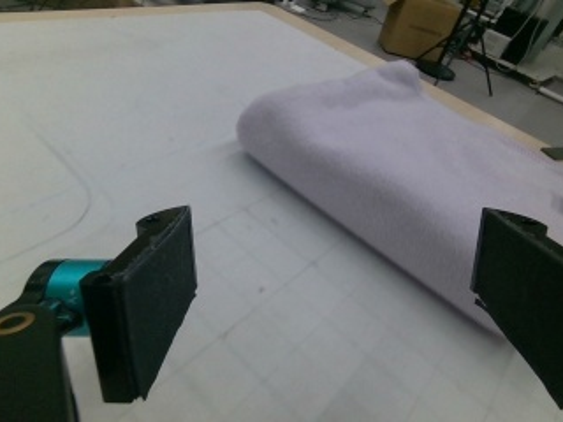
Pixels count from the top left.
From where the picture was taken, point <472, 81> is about 2523mm away.
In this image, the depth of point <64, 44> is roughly 300mm.
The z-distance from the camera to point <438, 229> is 173mm.
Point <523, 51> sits 2718mm from the camera.
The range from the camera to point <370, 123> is 242mm.
